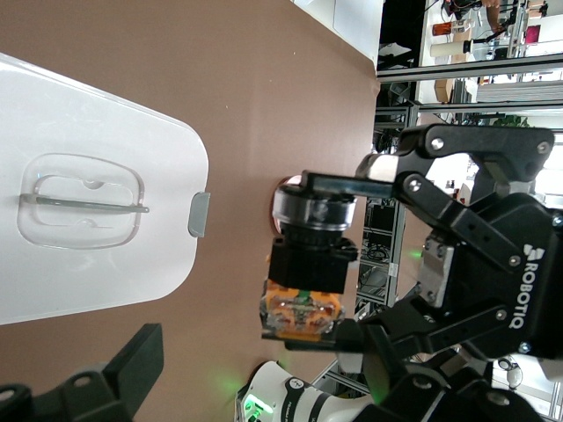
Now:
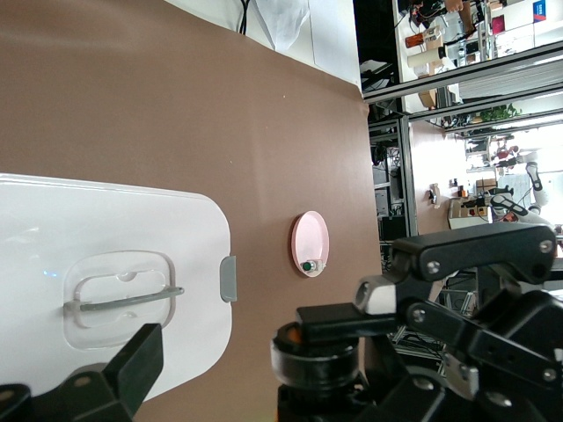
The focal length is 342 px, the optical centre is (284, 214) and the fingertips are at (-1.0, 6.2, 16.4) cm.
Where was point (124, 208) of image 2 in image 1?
[99, 115]
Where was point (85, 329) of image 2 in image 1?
[41, 225]
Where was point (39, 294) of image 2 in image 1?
out of view
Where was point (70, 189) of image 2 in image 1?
[43, 79]
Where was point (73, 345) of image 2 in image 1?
[25, 237]
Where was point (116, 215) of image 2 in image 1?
[90, 120]
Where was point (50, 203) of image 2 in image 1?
[19, 87]
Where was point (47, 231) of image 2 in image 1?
[12, 116]
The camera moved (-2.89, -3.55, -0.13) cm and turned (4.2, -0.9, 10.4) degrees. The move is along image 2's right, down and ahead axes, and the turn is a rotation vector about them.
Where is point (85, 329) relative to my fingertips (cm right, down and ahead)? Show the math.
In image 1: (41, 225)
Lens distortion: small
With the camera's turn undone = (41, 225) rotated by (-4.2, 0.9, -10.4) degrees = (55, 293)
Shift in y = 293 − 329 = -36 px
Pixels from centre = 293 − 214 = 79 px
Depth = (focal length × move down − pixels from centre × move ahead) / shift = (342 × (-3.55) − 79 × (-0.13)) / (-36) = (-1214.1 − (-10.27)) / (-36) = -1203.83 / (-36) = 33.4 cm
Right of the camera ≈ -19.7 cm
Down from the camera ≈ 11.3 cm
Offset = (right, down, depth) − fingertips = (-19.7, 11.3, 33.4) − (-1.0, 6.2, 16.4) = (-18.7, 5.1, 17.0) cm
Between the fingers? no
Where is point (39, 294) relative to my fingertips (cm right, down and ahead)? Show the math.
In image 1: out of view, so can't triangulate
Depth ≈ 29.5 cm
Right of the camera ≈ -21.4 cm
Down from the camera ≈ 7.0 cm
Offset = (right, down, depth) − fingertips = (-21.4, 7.0, 29.5) − (-1.0, 6.2, 16.4) = (-20.4, 0.8, 13.1) cm
Between the fingers? no
